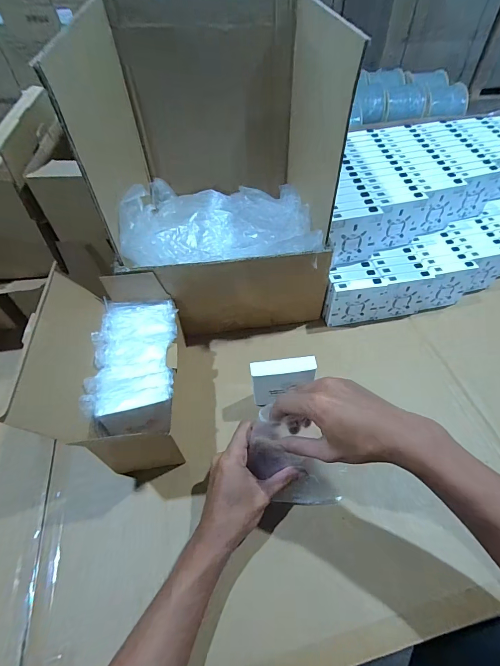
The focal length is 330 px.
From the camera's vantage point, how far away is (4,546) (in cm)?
38.1

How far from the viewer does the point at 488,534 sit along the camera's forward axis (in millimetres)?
263

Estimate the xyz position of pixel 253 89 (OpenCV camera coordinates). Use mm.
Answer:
(7, -412, 579)

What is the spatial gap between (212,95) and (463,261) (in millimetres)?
513

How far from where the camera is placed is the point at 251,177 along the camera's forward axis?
26.93 inches

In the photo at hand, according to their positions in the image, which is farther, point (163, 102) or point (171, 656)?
point (163, 102)

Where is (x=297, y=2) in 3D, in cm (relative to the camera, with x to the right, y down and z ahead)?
(7.0, -47.5, 49.0)

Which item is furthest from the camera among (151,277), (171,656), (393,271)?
(393,271)

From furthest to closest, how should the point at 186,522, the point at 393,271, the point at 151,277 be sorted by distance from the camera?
the point at 393,271
the point at 151,277
the point at 186,522

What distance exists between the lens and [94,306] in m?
0.463

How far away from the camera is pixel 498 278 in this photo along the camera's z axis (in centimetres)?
61.3

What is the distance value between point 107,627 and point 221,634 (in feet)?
0.382

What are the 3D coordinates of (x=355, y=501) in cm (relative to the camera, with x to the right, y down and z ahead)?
(12.9, 20.6, 39.2)

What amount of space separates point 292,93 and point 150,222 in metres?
0.330

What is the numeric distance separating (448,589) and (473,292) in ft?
1.652

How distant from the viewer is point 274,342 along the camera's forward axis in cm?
57.4

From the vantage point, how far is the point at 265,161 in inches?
26.18

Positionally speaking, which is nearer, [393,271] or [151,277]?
[151,277]

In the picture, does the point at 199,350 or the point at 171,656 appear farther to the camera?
the point at 199,350

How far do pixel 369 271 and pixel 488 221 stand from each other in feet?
0.959

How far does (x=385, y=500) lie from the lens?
0.397 metres

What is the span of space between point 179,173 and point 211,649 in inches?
28.00

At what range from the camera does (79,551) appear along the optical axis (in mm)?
379
